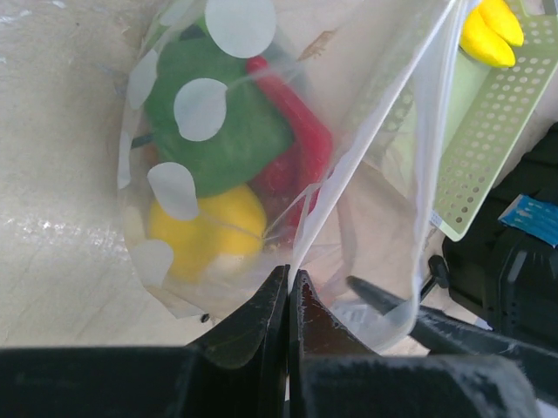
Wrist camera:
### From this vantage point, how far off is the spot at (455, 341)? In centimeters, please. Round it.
About 16 cm.

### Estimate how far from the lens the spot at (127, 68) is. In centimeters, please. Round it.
Around 27 cm.

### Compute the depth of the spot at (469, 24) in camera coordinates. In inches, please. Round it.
I'd say 16 in.

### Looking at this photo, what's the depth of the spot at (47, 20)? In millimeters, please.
Somewhere near 240 mm.

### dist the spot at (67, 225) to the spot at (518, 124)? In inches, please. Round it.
roughly 20 in

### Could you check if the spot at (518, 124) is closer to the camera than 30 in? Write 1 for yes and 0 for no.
1

